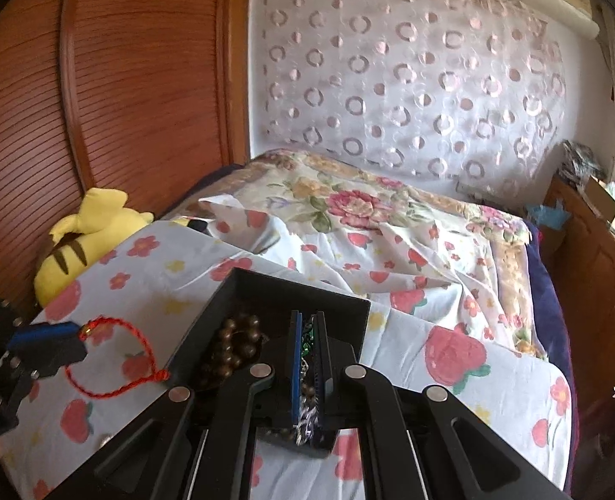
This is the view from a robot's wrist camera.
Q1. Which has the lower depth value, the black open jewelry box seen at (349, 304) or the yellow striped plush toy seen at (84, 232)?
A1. The black open jewelry box

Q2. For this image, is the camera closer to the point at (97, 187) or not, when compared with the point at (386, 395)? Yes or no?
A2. No

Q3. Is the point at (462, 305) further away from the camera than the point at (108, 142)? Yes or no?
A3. No

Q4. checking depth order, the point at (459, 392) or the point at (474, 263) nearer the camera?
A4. The point at (459, 392)

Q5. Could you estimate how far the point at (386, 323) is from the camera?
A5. 25.7 centimeters

